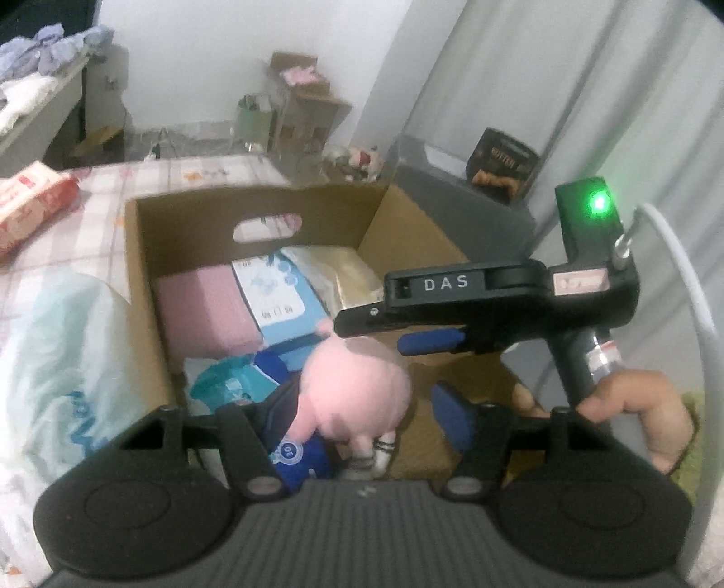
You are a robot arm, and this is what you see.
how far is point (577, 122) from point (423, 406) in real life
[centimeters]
About 118.3 cm, straight-line.

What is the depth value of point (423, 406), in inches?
I'd estimate 12.6 in.

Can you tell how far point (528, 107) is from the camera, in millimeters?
Depth: 1030 mm.

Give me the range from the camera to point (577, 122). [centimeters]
The depth is 89.3 cm.

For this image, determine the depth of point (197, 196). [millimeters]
About 258 mm from the camera.

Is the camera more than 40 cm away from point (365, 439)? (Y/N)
N.

